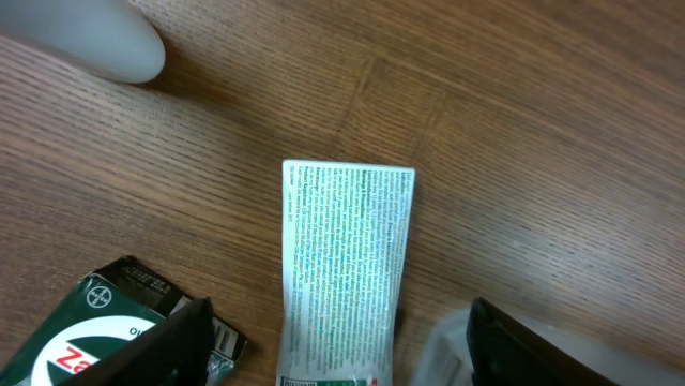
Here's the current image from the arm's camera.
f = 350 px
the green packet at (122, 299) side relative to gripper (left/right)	left
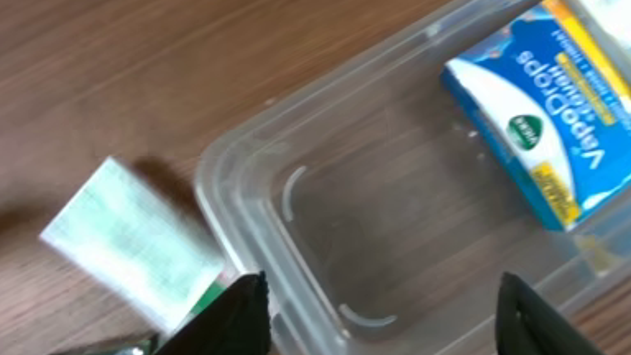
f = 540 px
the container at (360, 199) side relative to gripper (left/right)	left
